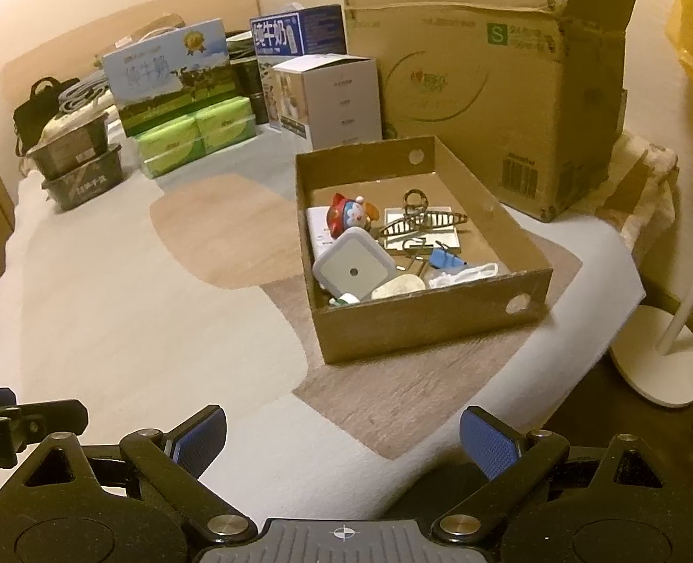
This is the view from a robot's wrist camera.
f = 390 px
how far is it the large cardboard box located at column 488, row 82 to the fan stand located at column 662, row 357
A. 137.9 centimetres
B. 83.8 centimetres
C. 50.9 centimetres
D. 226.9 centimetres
B
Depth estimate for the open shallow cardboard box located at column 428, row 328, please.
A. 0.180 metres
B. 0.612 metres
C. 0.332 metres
C
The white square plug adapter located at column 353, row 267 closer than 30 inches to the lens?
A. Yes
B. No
A
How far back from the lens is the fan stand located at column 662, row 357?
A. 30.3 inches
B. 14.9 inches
A
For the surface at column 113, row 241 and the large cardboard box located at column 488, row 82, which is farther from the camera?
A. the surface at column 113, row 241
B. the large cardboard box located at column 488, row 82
A
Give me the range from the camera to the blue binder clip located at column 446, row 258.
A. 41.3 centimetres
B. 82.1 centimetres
A
